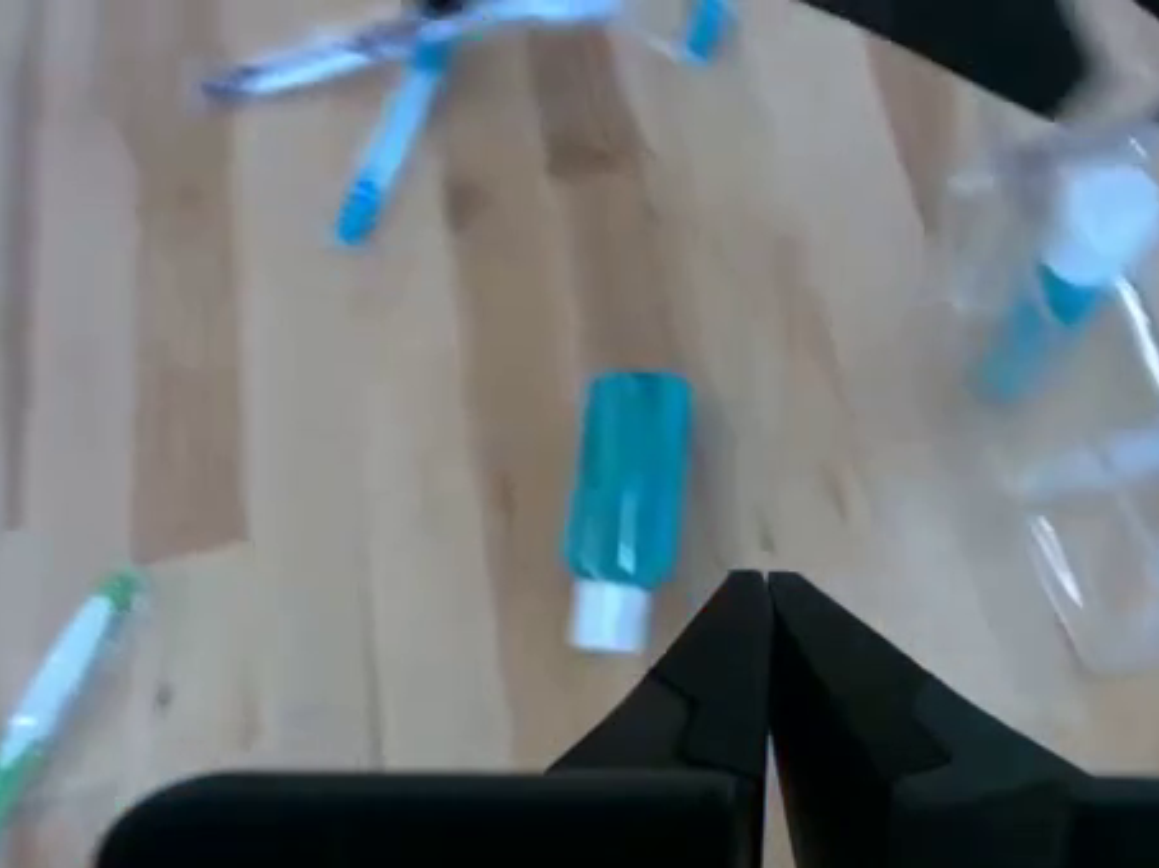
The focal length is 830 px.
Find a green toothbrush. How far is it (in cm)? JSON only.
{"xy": [59, 680], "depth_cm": 28.4}
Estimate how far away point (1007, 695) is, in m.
0.250
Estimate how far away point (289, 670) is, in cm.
28.0
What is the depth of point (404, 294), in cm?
31.6
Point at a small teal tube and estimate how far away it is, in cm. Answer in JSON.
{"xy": [621, 539], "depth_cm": 26.0}
